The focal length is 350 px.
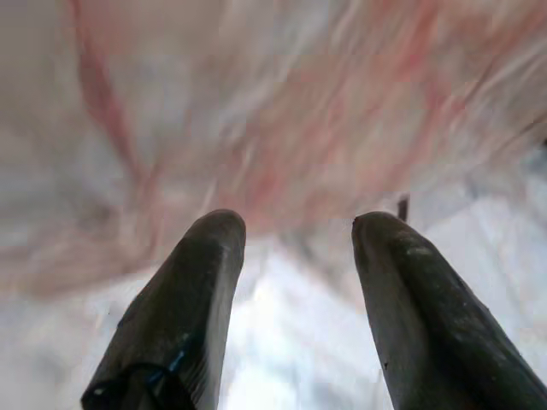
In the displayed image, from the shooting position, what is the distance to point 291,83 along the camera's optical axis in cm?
21.4

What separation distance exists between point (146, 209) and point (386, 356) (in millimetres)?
247

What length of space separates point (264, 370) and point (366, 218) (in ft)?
2.32

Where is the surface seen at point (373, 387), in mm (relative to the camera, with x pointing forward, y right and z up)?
(752, 218, -409)

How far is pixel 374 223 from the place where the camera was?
8.8 centimetres

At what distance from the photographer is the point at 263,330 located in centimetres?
74.5

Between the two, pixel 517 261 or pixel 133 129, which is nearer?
pixel 133 129

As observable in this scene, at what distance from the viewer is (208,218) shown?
9.0cm

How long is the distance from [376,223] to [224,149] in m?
0.18

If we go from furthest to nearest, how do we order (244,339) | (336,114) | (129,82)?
1. (244,339)
2. (336,114)
3. (129,82)

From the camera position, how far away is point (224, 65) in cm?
18.2

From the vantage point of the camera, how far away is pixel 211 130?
0.23 meters

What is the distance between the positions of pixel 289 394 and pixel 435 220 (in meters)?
0.55

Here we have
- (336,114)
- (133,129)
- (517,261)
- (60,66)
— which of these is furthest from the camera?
(517,261)

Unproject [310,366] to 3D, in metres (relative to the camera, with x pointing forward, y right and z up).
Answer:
(0.738, 0.079, -0.356)

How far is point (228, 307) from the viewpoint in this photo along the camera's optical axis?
75 millimetres

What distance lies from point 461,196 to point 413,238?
33.95 inches

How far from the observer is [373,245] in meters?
0.08

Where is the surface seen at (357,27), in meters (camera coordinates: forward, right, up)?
(0.193, 0.047, 0.098)

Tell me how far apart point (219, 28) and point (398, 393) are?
0.16m

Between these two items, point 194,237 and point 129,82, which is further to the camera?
point 129,82

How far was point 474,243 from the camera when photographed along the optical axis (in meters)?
0.90

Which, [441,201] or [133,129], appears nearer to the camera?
[133,129]
